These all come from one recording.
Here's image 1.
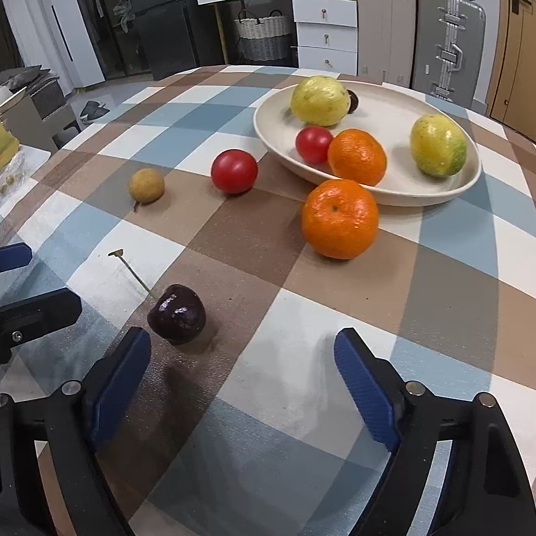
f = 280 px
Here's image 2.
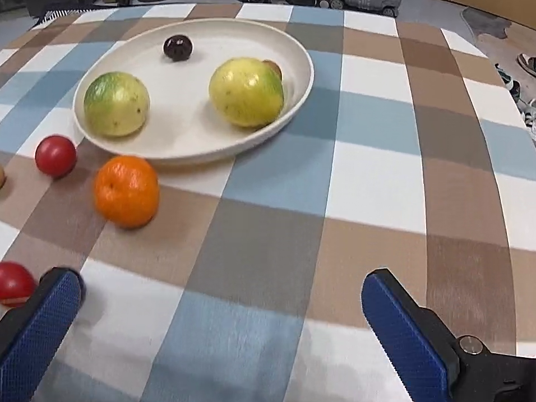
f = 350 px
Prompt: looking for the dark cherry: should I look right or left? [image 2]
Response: left

